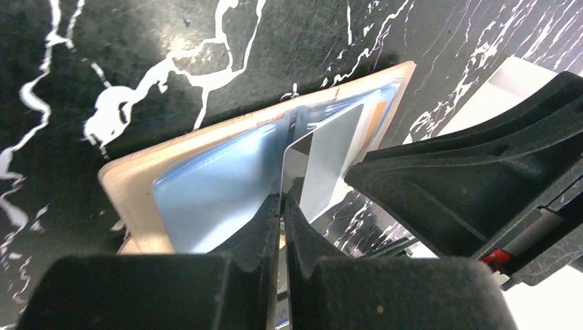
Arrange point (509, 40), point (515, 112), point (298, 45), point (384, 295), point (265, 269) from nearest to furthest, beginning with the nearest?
point (384, 295) → point (265, 269) → point (298, 45) → point (515, 112) → point (509, 40)

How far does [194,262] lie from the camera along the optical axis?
3.3 cm

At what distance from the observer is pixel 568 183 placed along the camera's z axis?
12.1 centimetres

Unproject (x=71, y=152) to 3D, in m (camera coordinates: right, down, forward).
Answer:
(-0.065, -0.005, 0.088)

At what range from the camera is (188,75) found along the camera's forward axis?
9.5 cm

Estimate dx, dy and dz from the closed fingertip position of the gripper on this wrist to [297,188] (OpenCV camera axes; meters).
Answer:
(0.008, -0.007, 0.002)

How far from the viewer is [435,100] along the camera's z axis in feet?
0.745

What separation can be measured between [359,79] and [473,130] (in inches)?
2.93

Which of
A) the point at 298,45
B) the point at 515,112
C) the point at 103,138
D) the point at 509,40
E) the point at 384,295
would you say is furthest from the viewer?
the point at 509,40

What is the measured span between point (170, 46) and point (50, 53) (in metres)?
0.029

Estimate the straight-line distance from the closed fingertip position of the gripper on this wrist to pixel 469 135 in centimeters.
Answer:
10.9

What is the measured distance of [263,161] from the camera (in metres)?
0.130

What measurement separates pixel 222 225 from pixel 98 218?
4.8 centimetres

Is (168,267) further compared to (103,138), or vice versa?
(103,138)

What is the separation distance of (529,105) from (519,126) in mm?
14

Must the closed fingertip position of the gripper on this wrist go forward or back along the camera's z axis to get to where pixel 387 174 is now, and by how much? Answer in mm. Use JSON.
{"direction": "forward", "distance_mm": 24}

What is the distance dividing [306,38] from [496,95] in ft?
0.748

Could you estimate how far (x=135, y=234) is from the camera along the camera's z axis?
114 mm

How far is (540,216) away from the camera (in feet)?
0.433

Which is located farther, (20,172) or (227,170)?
(227,170)

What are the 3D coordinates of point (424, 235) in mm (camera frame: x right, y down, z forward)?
(78, 38, 167)

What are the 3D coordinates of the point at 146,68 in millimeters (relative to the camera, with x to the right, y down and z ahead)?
(-41, -29, 86)

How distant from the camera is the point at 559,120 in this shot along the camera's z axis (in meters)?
0.123

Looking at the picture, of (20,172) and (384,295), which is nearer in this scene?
(384,295)

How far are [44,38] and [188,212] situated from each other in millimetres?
69

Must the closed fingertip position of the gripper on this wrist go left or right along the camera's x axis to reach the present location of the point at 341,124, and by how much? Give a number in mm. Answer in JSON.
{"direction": "right", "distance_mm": 29}

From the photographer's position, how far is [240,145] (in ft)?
0.379
